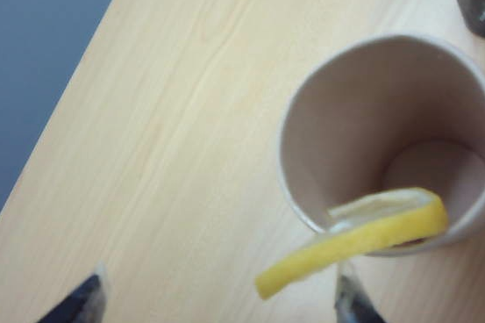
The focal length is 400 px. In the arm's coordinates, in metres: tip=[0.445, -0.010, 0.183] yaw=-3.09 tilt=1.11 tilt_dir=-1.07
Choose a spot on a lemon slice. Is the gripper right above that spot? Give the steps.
Lemon slice: pixel (381, 220)
Going straight down, the gripper lands at: (423, 307)
Offset right in the image: about 0.031 m, ignoring height (the point only appears left of the landing spot because of the viewpoint)
Offset up in the image: about 0.017 m
Image right, in the arm's axes = (cos(yaw), sin(yaw)) = (cos(-3.09), sin(-3.09)) = (-0.999, -0.052)
Image up, in the arm's axes = (-sin(yaw), cos(yaw)) = (0.052, -0.999)
Move = offset right * image right + offset up * image up = 0.031 * (-0.999, -0.052) + 0.017 * (0.052, -0.999) = (-0.030, -0.019) m
New position = tip + move = (0.445, -0.010) + (-0.030, -0.019) = (0.415, -0.029) m
Length of the move = sqrt((-0.030)^2 + (-0.019)^2) = 0.036 m
Lined up (within 0.02 m)? 0.036 >= 0.02, so no
